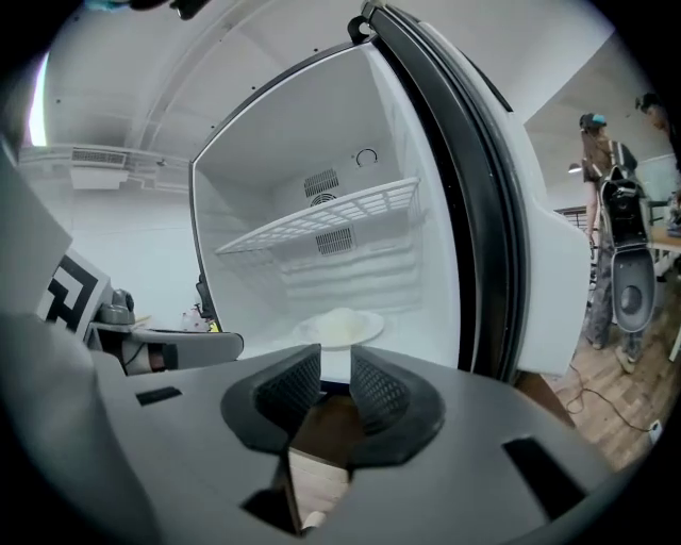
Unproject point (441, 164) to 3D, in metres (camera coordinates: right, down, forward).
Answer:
(0.085, -0.087, 0.107)

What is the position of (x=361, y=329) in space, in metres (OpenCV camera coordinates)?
(0.038, 0.107, 0.272)

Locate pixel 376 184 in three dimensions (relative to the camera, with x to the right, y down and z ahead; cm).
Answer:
(7.9, -18.2, 32.1)

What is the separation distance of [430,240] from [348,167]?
0.921 feet

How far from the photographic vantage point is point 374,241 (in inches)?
13.71

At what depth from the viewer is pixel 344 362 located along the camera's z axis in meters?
0.213

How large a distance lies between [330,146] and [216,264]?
348 mm

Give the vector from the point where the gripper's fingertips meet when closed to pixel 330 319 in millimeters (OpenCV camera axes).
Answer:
(-10, 41, 181)

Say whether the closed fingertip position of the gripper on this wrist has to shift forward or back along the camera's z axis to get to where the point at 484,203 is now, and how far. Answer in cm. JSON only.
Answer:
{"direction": "back", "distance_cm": 2.9}

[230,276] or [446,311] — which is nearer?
[446,311]

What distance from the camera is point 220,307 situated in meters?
0.269

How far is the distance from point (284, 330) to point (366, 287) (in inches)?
8.55

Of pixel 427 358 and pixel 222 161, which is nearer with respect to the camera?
pixel 427 358

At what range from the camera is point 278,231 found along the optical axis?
0.800 ft

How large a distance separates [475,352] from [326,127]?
394mm

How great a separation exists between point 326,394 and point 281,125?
44.0 cm

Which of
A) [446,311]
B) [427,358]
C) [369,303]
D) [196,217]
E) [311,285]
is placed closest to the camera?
[446,311]

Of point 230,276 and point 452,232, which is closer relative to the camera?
point 452,232

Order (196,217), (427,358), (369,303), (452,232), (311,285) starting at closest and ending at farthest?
(452,232), (427,358), (196,217), (369,303), (311,285)

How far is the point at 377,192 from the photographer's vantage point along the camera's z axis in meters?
0.158

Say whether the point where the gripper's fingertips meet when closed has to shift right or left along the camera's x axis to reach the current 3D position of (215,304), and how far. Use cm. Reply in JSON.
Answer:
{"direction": "left", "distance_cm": 23.2}

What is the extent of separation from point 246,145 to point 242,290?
297 mm

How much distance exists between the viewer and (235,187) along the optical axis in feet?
1.069

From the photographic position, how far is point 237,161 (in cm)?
27.0

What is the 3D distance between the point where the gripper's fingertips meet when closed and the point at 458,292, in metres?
0.117

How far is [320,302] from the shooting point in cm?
41.6

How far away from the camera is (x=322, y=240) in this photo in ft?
1.284
